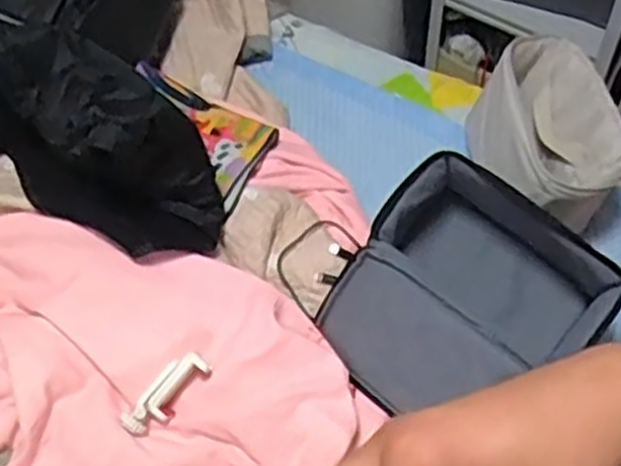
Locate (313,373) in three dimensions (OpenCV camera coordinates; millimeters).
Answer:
(3, 150, 864)

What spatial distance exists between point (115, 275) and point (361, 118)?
0.449m

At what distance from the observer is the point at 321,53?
1230mm

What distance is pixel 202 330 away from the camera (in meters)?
0.874

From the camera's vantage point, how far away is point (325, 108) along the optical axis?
119.3 centimetres

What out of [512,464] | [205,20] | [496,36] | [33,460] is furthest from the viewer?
[496,36]

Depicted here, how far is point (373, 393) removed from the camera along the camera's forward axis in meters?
0.888

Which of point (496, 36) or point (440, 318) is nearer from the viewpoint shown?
point (440, 318)

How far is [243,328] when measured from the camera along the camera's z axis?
34.35 inches

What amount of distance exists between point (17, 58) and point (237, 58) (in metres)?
0.348

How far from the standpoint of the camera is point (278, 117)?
1133 millimetres

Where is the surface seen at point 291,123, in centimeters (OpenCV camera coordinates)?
(-2.7, -15.7, 115.0)

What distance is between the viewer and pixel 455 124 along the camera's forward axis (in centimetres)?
113.0

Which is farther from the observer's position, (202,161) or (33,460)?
(202,161)

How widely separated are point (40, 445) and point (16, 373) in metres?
0.079

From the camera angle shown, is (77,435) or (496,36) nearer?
(77,435)

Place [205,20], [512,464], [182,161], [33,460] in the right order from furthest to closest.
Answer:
1. [205,20]
2. [182,161]
3. [33,460]
4. [512,464]

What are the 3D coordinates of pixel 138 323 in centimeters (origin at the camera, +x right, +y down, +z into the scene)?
(-18.7, 9.8, 88.2)

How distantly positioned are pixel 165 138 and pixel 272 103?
0.903 feet

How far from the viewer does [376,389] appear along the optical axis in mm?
886

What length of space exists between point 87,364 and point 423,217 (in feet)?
1.392

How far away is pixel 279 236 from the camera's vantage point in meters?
0.983

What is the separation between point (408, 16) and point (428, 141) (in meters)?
0.815
